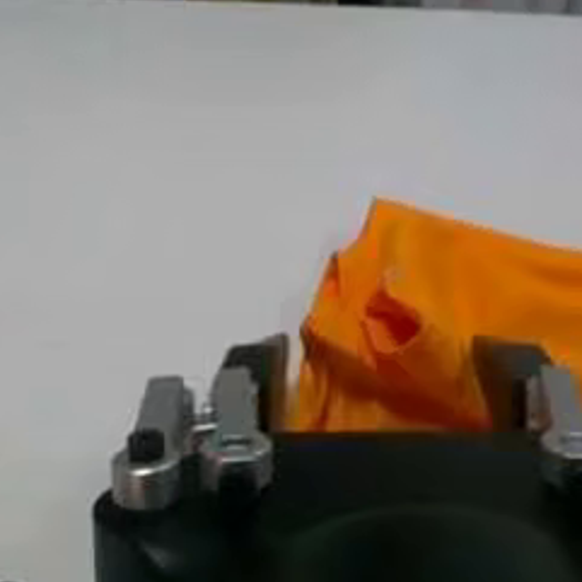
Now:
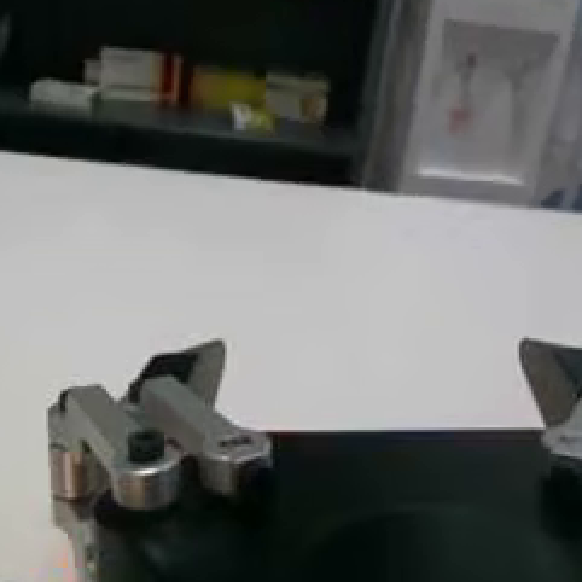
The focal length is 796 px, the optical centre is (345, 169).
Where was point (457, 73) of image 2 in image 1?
out of view
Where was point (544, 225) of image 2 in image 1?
[525, 26]
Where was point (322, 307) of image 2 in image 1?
[277, 89]
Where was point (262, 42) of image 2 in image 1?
out of view
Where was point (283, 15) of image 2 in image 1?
out of view
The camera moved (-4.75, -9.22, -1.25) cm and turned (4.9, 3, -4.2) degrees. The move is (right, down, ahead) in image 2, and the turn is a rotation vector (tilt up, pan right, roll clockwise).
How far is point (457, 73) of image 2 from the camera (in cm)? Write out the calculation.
Match in image 1: out of view, so can't triangulate
Depth ≈ 158.7 cm
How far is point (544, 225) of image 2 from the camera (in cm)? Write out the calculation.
Match in image 1: (525, 26)
Lens distortion: small
Corrected for the turn = (525, 26) rotated by (-4.9, -3, 4.2) degrees = (487, 108)
Shift in y = 108 − 225 = -117 px
Pixels from centre = 108 − 169 = -61 px
Depth = (focal length × move down − pixels from centre × move ahead) / shift = (796 × (-9.22) − (-61) × (-1.25)) / (-117) = (-7339.12 − 76.25) / (-117) = -7415.37 / (-117) = 63.4 cm
